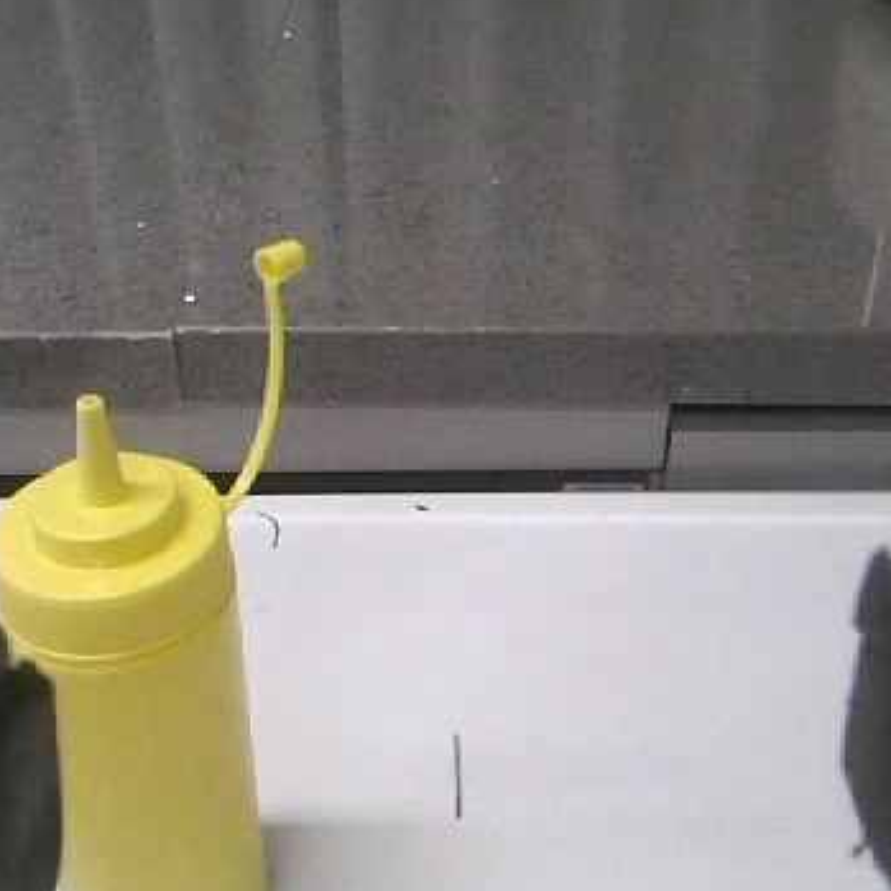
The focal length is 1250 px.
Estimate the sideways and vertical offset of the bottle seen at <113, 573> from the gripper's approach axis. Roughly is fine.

Left 8 cm and down 9 cm

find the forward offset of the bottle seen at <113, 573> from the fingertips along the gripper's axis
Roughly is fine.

18 cm

